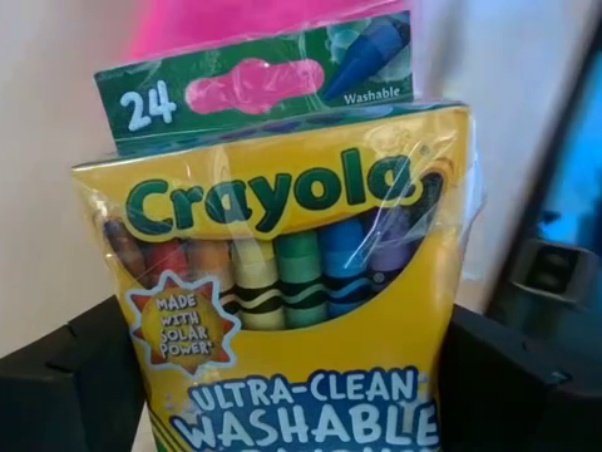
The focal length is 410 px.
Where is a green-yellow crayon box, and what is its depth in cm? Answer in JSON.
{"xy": [280, 232], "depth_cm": 7.2}
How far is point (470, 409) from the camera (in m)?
0.076
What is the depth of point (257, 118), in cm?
8.9
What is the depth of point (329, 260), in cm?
7.3
